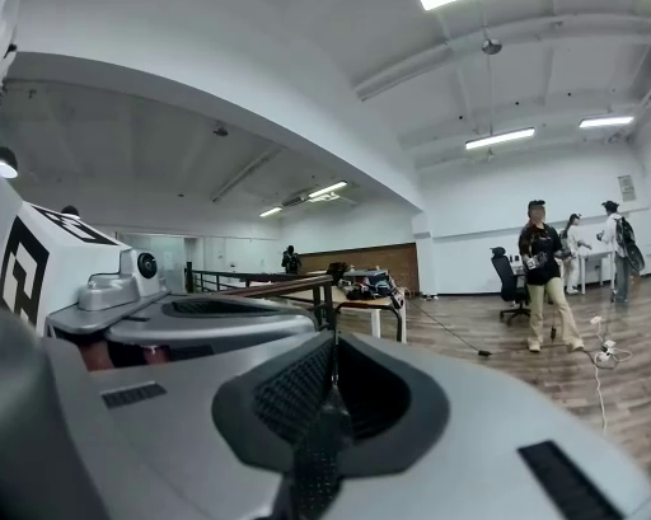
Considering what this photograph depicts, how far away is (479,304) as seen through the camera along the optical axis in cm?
320.2

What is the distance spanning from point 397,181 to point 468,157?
7.111ft

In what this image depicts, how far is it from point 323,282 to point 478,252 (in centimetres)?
415.3

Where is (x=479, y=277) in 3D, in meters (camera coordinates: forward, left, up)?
(3.709, -3.583, -0.504)

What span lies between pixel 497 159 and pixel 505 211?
1.227 m

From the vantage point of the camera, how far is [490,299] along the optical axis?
3.364 m

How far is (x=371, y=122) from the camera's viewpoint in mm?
2350

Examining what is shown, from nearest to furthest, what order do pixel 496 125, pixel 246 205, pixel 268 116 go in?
pixel 268 116 → pixel 496 125 → pixel 246 205

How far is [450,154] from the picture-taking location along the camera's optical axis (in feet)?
11.226

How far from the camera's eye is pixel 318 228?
6.614 meters

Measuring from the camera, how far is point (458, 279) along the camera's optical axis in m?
4.057

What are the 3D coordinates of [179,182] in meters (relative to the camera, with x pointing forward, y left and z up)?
(4.398, 4.163, 2.079)

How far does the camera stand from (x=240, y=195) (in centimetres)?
575.5

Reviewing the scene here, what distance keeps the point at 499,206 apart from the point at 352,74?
4009 millimetres

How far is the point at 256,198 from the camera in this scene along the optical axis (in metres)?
6.236

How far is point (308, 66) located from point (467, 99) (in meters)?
2.454

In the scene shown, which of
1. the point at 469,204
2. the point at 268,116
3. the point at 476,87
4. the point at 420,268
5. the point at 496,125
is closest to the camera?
the point at 268,116

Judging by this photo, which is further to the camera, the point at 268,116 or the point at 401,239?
the point at 401,239

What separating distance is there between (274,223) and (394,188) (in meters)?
5.076

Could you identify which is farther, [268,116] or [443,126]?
[443,126]

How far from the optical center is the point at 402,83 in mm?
1905

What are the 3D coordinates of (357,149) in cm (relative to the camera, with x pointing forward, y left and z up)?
(198.3, -37.6, 129.2)

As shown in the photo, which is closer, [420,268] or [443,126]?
[443,126]
